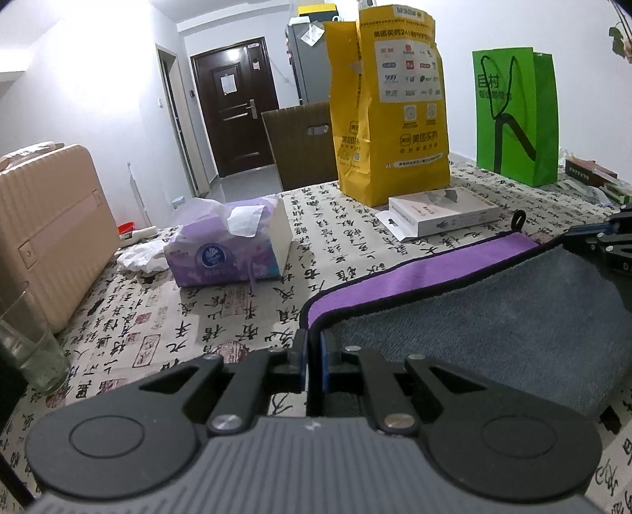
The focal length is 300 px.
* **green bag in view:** yes
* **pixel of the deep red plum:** deep red plum not found
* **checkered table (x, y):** not in the image
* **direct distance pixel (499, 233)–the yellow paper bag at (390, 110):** 219 mm
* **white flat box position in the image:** (442, 211)
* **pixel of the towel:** (493, 316)
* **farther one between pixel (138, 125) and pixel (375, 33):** pixel (138, 125)
